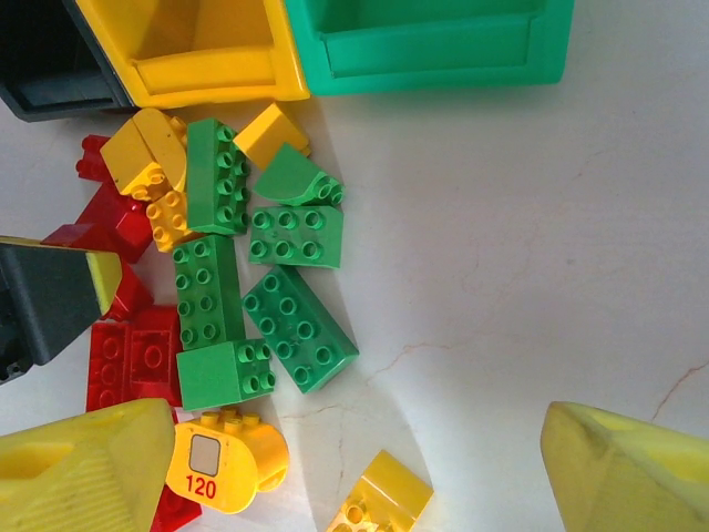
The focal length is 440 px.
sideways and up-down fingertip shift to the yellow bin at (211, 80)	left 0.082 metres / up 0.056 metres
sideways and up-down fingertip shift to the green bin at (432, 70)	right 0.034 metres / up 0.063 metres
fingertips → the black bin at (43, 94)	0.334 metres
